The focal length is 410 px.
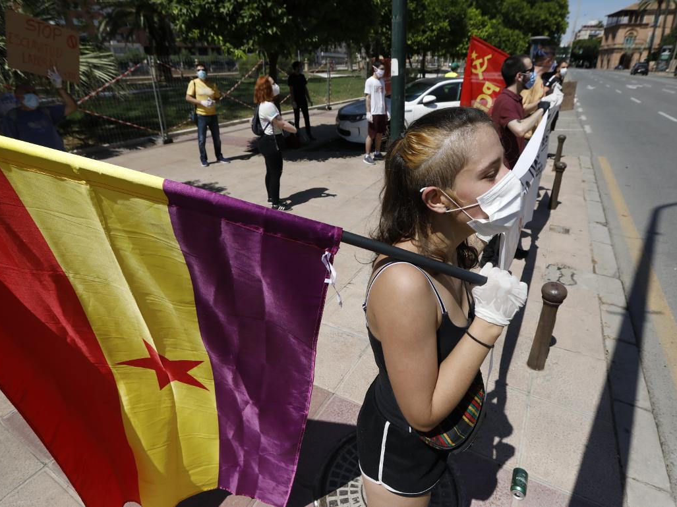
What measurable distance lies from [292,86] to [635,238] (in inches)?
311

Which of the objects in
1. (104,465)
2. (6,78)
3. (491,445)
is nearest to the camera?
(104,465)

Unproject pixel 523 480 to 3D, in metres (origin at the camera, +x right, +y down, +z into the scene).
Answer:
(1.02, 1.25, 2.21)

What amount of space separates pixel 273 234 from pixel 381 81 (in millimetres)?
8078

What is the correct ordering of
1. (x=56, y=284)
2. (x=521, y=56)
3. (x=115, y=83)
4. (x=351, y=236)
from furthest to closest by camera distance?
(x=115, y=83) > (x=521, y=56) > (x=56, y=284) > (x=351, y=236)

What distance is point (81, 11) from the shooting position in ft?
39.0

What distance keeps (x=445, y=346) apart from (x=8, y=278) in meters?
1.53

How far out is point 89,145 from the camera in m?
9.96

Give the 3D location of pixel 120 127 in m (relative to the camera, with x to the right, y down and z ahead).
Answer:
(-5.59, -3.25, 10.91)

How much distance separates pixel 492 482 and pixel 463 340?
5.17 ft

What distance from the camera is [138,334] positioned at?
60.6 inches

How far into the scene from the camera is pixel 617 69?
74.7m

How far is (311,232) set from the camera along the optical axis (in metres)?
1.13

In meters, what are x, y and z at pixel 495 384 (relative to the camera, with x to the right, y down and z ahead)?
(1.19, 0.99, 3.03)

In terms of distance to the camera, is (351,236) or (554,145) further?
(554,145)

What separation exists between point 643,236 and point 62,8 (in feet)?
40.6

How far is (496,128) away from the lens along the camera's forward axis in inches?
55.1

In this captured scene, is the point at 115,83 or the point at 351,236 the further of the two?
the point at 115,83

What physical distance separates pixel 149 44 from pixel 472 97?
2973 cm

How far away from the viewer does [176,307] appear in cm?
142

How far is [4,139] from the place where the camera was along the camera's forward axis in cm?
130

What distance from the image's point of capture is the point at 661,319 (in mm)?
3823
